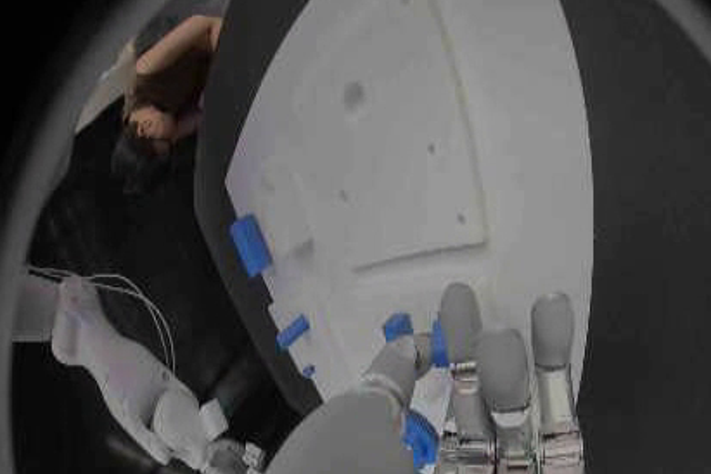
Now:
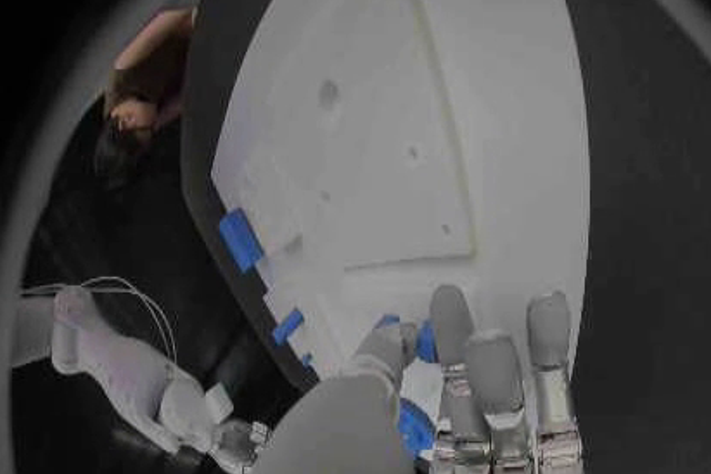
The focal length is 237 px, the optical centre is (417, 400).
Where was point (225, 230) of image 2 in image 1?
[235, 237]
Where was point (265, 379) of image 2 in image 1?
[263, 403]
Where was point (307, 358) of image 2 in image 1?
[308, 372]
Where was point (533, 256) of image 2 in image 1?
[543, 245]
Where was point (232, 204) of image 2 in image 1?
[244, 211]
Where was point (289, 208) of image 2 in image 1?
[303, 211]
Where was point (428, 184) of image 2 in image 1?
[444, 177]
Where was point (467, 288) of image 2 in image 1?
[477, 286]
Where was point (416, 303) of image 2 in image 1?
[426, 302]
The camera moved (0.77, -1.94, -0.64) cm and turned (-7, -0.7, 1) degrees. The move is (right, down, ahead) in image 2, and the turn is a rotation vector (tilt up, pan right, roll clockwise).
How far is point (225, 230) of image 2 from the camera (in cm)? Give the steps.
In image 1: (235, 237)
Lens distortion: too large to triangulate
Depth by eye ≈ 18.6 cm
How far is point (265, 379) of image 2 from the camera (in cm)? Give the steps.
In image 1: (263, 403)
Lens distortion: too large to triangulate
Depth by eye ≈ 120.6 cm
